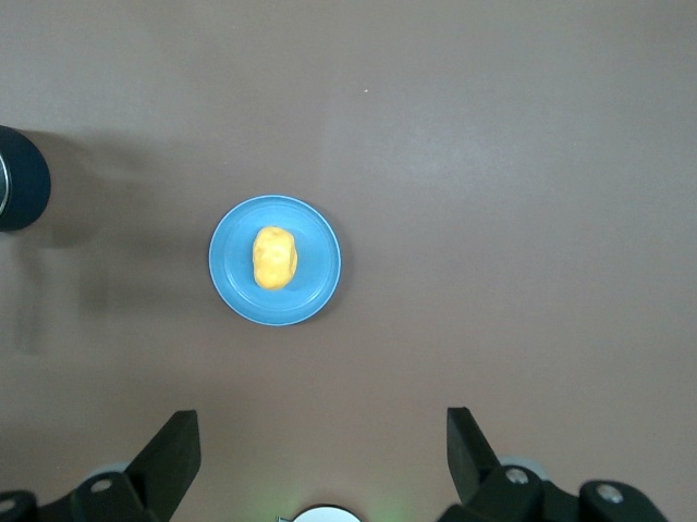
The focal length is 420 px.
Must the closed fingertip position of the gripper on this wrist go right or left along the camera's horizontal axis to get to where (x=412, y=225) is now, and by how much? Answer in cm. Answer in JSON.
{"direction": "right", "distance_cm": 10.3}

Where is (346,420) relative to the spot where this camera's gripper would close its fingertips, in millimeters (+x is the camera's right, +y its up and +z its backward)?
(4, -199, -526)

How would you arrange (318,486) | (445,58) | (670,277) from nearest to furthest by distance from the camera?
1. (445,58)
2. (670,277)
3. (318,486)

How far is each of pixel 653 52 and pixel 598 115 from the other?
0.358ft

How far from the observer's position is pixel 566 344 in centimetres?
65.8

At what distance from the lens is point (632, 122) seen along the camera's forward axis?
0.602 m

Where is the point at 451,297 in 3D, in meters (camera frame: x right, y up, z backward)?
(0.155, -0.054, -0.652)

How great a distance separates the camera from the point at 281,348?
673 millimetres

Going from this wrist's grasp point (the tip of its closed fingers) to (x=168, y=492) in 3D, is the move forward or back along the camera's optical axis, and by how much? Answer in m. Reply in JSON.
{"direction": "back", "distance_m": 0.041}

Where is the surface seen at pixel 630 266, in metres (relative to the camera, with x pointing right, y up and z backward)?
(0.424, -0.006, -0.635)

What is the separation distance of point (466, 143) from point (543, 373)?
0.382m

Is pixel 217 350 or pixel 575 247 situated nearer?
pixel 575 247

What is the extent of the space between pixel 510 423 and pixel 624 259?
12.34 inches

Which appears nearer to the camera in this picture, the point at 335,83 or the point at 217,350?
the point at 335,83

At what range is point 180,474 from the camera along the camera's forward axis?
132mm

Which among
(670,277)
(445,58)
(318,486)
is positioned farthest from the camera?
(318,486)

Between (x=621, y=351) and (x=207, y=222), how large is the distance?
26.63 inches

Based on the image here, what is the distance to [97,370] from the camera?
689 millimetres

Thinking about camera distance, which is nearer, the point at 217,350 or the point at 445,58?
the point at 445,58

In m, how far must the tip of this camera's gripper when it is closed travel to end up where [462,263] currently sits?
0.515

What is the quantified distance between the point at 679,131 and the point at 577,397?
0.427m

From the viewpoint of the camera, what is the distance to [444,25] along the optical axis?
0.590 metres

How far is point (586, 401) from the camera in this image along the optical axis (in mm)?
672

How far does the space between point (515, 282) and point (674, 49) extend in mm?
390

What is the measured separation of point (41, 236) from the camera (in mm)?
657

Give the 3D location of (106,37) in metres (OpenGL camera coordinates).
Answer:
(-0.356, 0.328, -0.606)

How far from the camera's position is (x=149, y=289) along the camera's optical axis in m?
0.665
